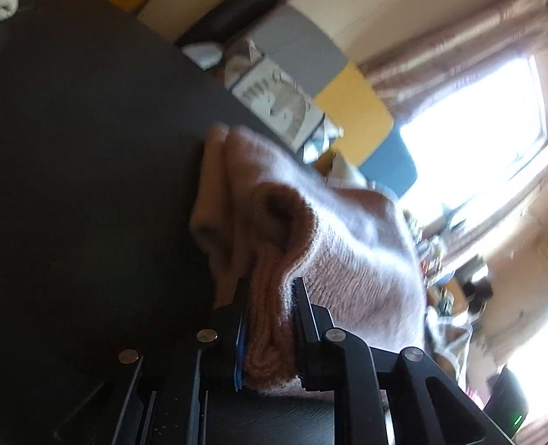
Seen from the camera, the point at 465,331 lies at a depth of 62 centimetres.
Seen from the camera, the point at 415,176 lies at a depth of 123 centimetres.
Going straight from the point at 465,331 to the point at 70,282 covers 95 centimetres.
